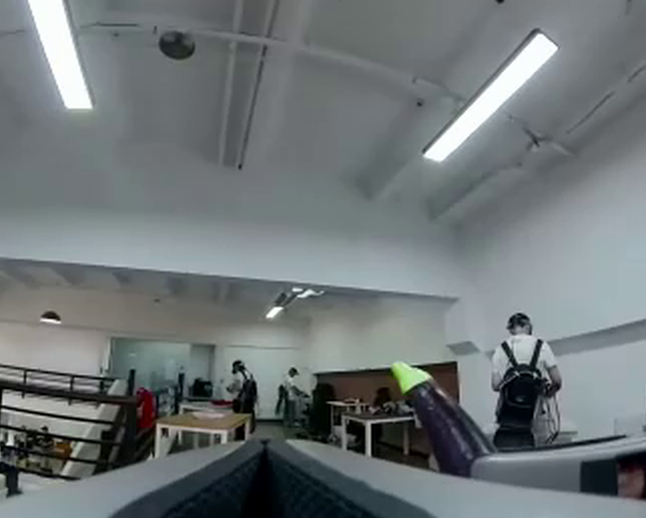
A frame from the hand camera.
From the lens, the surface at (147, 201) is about 2.8 m away.
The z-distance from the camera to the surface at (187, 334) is 5.2 m.
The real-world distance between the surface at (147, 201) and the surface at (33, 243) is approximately 1.3 m.
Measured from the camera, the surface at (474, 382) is 3.5 m away.
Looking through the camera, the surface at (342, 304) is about 6.3 m away.
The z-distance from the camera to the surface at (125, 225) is 2.6 m.
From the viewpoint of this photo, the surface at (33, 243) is 2.2 m away.
